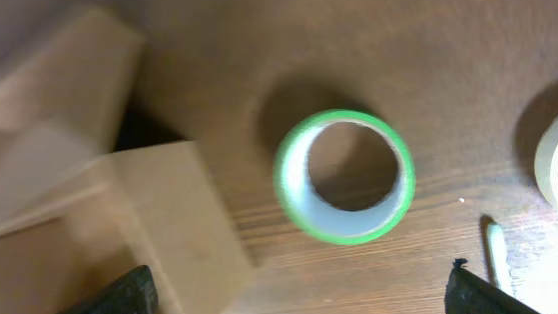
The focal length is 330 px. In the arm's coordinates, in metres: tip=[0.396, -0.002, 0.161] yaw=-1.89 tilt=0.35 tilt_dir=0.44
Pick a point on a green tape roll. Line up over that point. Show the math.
Green tape roll: at (340, 226)
Where the gripper would land: (354, 170)
Gap right in the image ≈ -0.005 m
Gap up in the image ≈ -0.035 m
Image right, in the arm's axes = (cos(yaw), sin(yaw)) = (cos(-1.89), sin(-1.89)) = (-0.314, -0.949)
Image up, in the arm's axes = (-sin(yaw), cos(yaw)) = (0.949, -0.314)
Move = gap right × image right + gap up × image up = -0.005 × (-0.314, -0.949) + (-0.035) × (0.949, -0.314) = (-0.032, 0.016) m
Goal = tip + move = (0.396, -0.002) + (-0.032, 0.016) = (0.364, 0.014) m
Distance to move = √((-0.032)² + 0.016²) = 0.036 m
Lined up before moving (within 0.02 m)? 0.036 ≥ 0.02, so no
